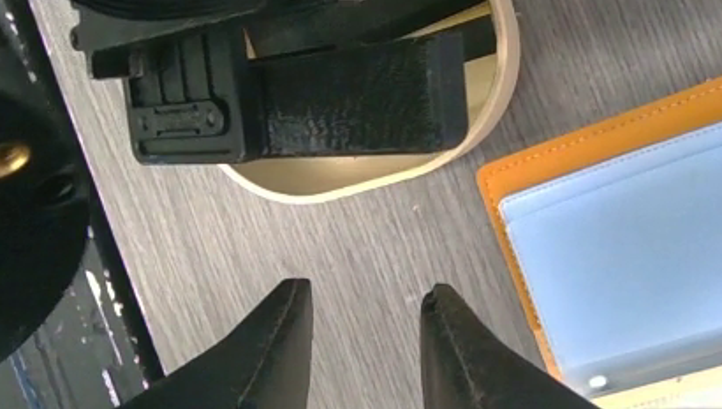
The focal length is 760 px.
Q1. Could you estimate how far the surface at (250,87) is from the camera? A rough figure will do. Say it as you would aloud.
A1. one hundred seventy-two millimetres

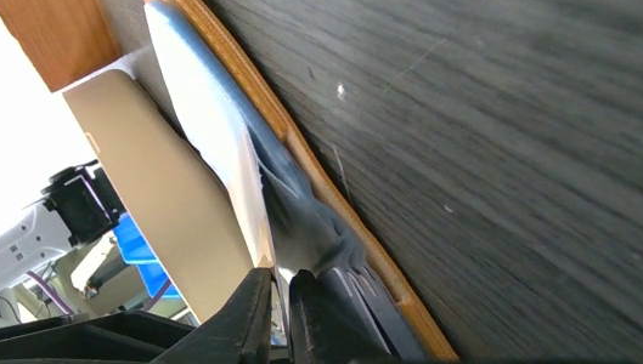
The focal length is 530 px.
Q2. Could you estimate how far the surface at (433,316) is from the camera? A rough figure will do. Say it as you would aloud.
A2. one hundred five millimetres

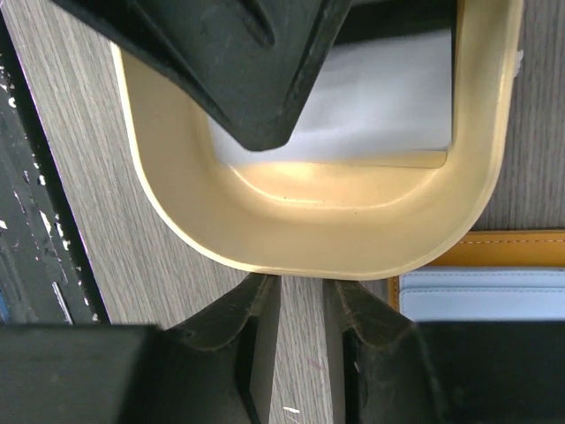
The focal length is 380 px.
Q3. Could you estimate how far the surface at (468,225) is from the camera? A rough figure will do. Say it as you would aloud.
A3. ninety-five millimetres

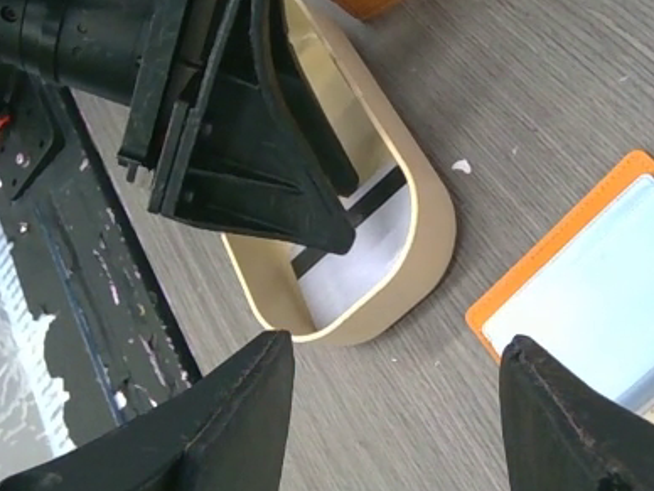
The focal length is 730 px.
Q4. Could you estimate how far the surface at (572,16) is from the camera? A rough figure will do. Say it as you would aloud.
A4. three hundred twenty millimetres

